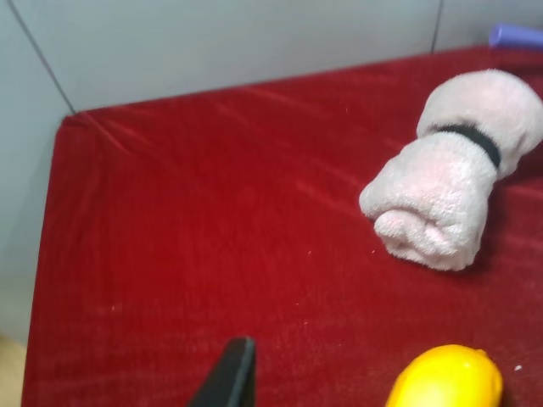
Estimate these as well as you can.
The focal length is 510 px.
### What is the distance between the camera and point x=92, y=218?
45.3 cm

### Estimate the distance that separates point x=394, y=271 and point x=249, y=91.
25.6 cm

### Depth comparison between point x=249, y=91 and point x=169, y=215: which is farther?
point x=249, y=91

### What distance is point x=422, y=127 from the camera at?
46.4 cm

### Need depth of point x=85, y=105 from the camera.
59.1 cm

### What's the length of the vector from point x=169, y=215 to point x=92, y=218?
6.8 cm

